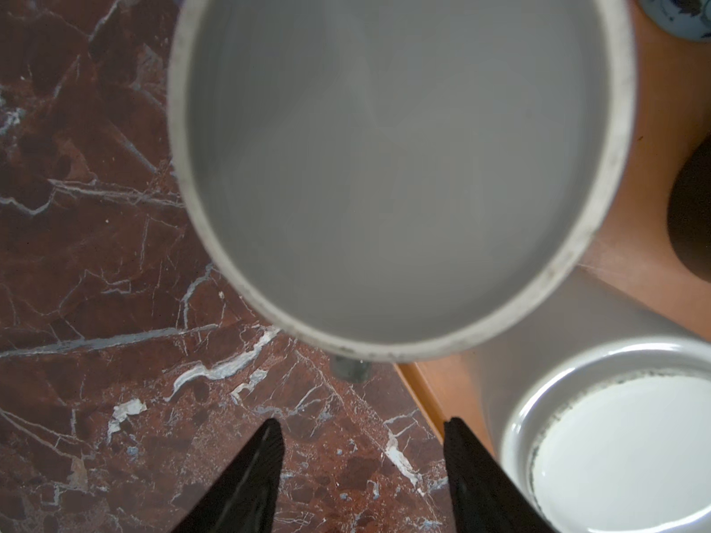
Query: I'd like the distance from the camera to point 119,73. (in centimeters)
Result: 17.0 centimeters.
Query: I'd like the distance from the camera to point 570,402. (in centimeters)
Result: 8.9 centimeters.
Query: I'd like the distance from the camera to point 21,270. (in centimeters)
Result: 21.5 centimeters.
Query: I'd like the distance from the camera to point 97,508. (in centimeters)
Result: 26.8 centimeters.
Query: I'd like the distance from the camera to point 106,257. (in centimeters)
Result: 20.2 centimeters.
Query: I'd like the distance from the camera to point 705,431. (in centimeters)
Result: 8.5 centimeters.
